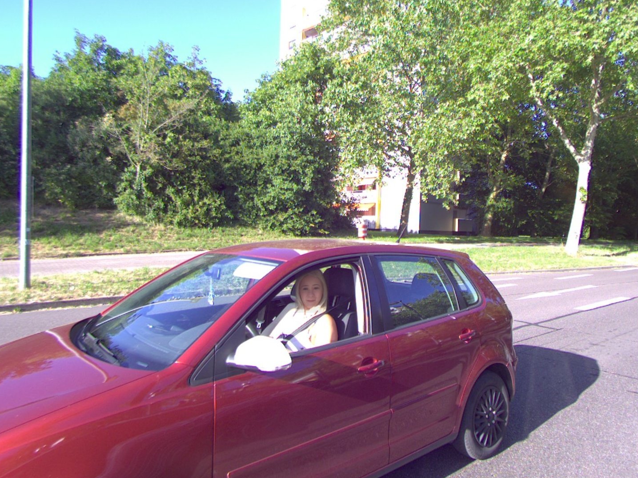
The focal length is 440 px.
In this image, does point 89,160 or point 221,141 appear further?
point 221,141

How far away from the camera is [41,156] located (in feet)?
60.7

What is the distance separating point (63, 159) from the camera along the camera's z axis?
62.9 feet

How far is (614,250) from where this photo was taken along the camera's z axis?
26.2 m

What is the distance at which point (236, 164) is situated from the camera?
21.9 metres

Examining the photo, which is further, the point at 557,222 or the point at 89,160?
the point at 557,222

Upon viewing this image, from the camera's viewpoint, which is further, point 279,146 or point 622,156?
point 622,156

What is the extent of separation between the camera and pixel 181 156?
21134 mm

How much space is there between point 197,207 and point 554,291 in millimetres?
14933

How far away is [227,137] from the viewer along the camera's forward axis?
22796 millimetres

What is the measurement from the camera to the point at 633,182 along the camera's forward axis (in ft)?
161

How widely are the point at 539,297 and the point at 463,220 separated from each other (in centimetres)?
4075

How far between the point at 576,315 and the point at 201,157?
17880 millimetres

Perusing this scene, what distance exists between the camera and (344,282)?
4.16 m

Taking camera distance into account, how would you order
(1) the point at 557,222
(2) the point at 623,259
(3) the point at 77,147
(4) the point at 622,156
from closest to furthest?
1. (3) the point at 77,147
2. (2) the point at 623,259
3. (1) the point at 557,222
4. (4) the point at 622,156

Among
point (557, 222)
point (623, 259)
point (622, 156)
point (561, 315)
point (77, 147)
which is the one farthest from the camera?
point (622, 156)

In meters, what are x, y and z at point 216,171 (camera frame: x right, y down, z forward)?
(-5.07, -3.22, 21.76)

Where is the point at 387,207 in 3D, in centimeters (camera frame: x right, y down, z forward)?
(738, -332, 4772)

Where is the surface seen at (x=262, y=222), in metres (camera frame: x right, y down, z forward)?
(-2.78, -0.81, 21.97)

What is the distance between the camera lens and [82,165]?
19.3 metres

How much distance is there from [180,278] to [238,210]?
1927 centimetres

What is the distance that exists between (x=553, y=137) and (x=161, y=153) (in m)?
28.8

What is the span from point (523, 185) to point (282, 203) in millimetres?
27764
